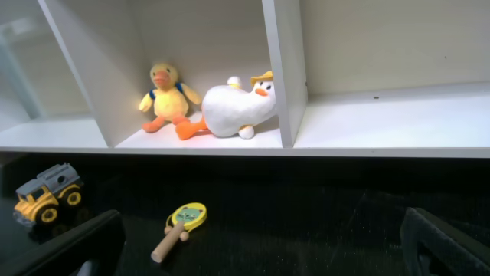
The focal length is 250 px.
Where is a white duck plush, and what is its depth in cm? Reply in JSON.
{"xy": [237, 108], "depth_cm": 34.7}
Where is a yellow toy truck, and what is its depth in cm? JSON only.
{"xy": [51, 190], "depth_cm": 42.0}
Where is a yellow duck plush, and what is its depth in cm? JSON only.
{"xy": [171, 106], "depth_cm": 47.1}
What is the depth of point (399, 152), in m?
0.276
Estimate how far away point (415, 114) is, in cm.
33.5
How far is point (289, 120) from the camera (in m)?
0.303
